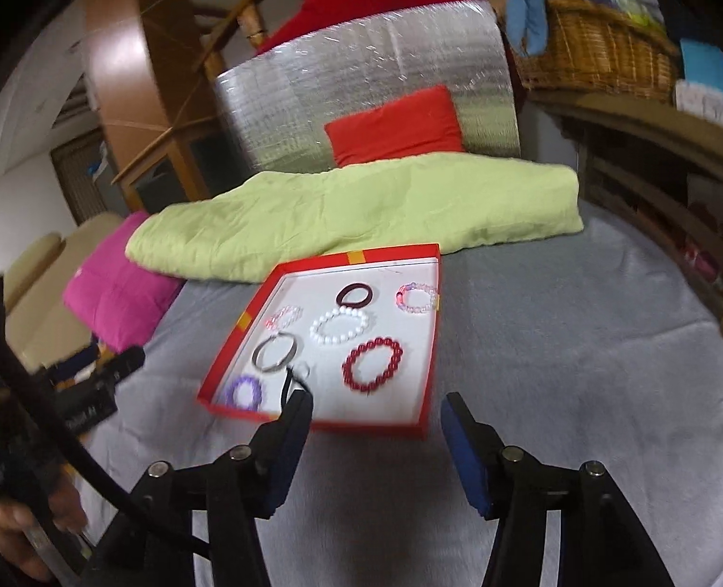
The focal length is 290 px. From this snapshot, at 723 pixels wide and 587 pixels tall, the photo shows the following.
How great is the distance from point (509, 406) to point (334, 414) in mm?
159

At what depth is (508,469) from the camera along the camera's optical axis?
0.208 ft

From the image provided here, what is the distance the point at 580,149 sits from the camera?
2.337ft

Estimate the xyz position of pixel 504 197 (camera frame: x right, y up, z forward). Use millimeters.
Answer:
(205, 145, 374)

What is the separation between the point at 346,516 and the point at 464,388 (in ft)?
0.499

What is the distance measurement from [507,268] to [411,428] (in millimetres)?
265

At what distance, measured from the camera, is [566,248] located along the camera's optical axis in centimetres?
36.0

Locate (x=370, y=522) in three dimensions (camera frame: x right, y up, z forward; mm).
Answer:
(5, -170, 169)

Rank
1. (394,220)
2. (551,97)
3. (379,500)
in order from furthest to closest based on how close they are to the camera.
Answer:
(551,97) → (394,220) → (379,500)

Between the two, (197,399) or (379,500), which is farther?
(197,399)

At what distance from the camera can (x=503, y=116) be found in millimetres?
720

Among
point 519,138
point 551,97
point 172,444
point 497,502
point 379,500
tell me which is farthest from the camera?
point 519,138

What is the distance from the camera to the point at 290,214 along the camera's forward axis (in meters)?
0.487

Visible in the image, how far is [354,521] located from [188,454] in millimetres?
217

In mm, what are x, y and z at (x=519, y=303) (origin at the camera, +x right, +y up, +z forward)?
(183, -8, 307)

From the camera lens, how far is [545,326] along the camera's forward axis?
10.62 inches

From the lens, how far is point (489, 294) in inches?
13.10

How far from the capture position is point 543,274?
0.332 metres

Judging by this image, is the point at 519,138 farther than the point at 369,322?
Yes

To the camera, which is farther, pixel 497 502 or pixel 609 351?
pixel 609 351

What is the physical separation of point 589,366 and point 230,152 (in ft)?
4.052

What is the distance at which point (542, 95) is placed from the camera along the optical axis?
1.800ft

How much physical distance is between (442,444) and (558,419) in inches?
4.08
